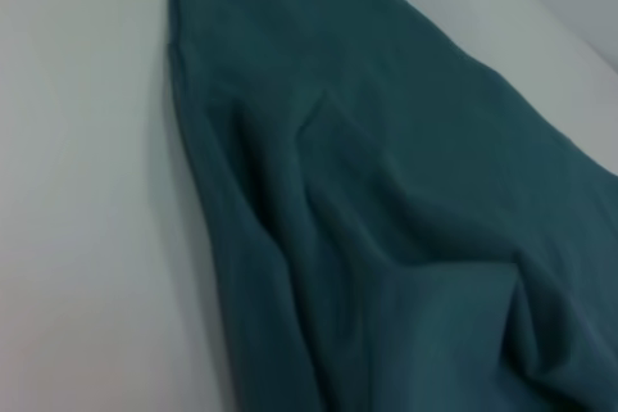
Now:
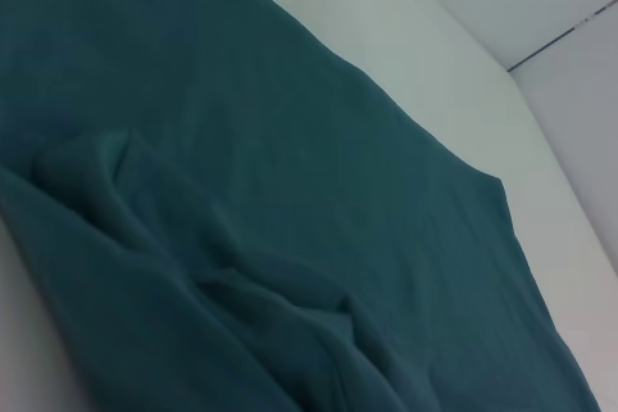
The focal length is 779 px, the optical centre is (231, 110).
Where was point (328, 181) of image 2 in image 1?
[484, 173]
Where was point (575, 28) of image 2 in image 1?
out of view
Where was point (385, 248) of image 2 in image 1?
[544, 239]
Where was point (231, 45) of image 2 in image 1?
[382, 42]
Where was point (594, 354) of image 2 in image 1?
out of view
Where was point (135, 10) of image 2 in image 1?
[301, 8]
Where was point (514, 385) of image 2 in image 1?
out of view
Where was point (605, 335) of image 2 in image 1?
out of view
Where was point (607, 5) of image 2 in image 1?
out of view
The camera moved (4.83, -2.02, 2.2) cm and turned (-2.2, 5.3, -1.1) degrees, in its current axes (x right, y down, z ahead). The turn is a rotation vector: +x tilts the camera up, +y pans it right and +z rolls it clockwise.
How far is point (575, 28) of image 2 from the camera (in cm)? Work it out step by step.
Same point in image 1: out of view, so can't triangulate
Depth ≈ 109.2 cm
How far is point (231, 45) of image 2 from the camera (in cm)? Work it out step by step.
Same point in image 1: (382, 42)
Lens distortion: small
Without the rotation = (382, 42) rotated by (2.2, -5.3, 1.1) degrees = (310, 15)
Parallax in x = 310 - 231 = 79 px
Pixels from centre = 310 - 231 = 79 px
Depth = (focal length · move right - pixels from centre · move ahead) / parallax = (779 · 4.83 - 79 · 2.2) / 79 = (3762.57 - 173.8) / 79 = 3588.77 / 79 = 45.4 cm
